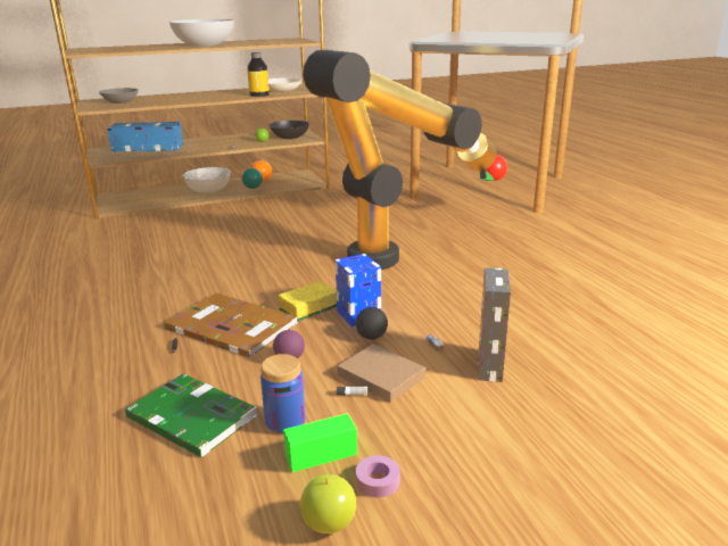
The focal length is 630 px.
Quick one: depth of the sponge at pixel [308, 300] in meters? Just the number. 1.26
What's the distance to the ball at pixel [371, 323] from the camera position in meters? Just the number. 1.15
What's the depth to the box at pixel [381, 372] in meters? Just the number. 1.05
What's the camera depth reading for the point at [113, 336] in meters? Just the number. 1.22
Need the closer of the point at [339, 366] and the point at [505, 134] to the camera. point at [339, 366]
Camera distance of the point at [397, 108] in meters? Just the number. 1.36
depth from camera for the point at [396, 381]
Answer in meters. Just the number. 1.03
